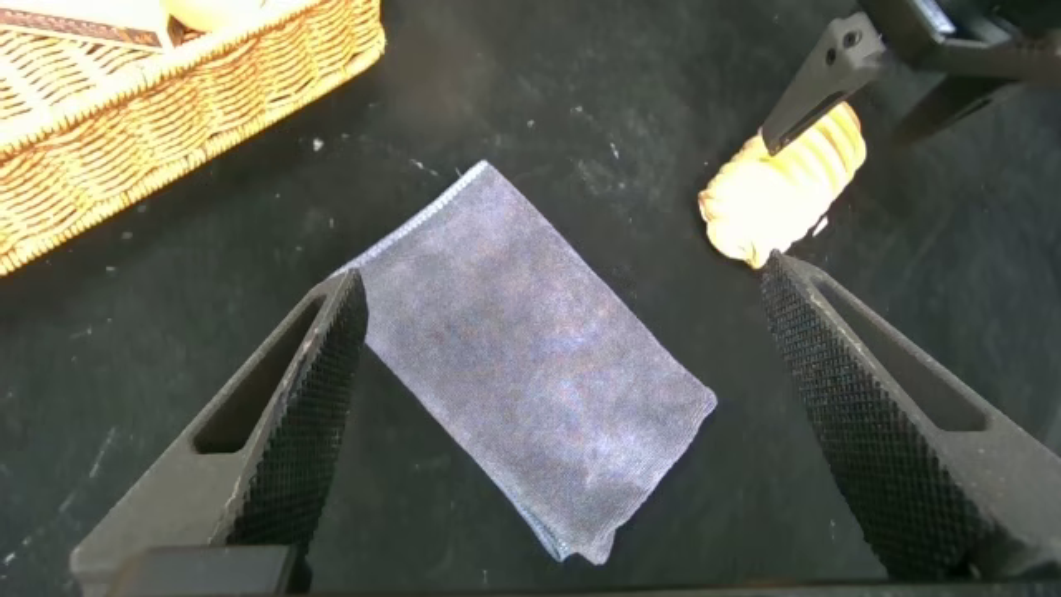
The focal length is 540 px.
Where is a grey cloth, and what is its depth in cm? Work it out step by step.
Pixel: (506, 334)
Opposite edges: (398, 230), (650, 492)
Size in the image = sqrt((650 - 398)^2 + (492 - 230)^2) = 364 px
True size: about 17.8 cm
Depth = focal length * true size / size in the image = 540 * 17.8 / 364 = 26.4 cm
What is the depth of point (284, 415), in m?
0.08
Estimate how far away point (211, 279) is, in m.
0.25
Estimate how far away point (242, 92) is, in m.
0.26
